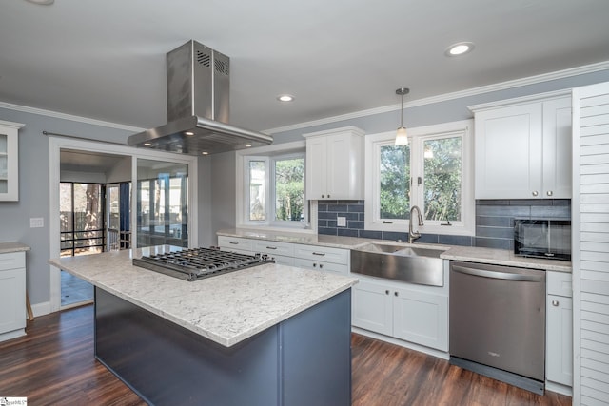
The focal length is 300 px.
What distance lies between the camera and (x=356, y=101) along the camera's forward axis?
3139mm

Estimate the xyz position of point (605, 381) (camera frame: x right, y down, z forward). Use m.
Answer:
(1.81, 1.07, 1.78)

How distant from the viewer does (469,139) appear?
2838 mm

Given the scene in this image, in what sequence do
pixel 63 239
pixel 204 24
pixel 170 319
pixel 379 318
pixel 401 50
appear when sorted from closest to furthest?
1. pixel 170 319
2. pixel 204 24
3. pixel 401 50
4. pixel 379 318
5. pixel 63 239

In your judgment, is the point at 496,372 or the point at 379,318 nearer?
the point at 496,372

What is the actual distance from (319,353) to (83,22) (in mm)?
2296

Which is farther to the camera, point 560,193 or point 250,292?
point 560,193

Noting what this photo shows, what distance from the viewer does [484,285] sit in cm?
221

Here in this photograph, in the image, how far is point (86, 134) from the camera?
3779 mm

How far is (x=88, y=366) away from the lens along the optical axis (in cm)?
239

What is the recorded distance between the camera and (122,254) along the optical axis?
8.14 feet

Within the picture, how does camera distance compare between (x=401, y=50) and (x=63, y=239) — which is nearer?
(x=401, y=50)

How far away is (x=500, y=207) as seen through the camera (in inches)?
105

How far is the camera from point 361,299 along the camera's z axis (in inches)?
113

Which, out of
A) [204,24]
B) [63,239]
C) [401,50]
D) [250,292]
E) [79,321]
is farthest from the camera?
[63,239]

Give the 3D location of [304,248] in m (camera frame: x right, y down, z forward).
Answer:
(0.01, 0.50, 3.22)

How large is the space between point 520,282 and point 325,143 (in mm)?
2263

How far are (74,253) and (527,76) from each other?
8.48m

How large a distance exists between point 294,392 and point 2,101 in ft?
13.4

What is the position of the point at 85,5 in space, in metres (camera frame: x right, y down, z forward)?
(-1.17, -1.06, 1.58)

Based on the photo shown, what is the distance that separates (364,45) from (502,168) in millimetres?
1509

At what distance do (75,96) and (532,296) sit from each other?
4334 mm

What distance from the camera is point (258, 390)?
129 centimetres
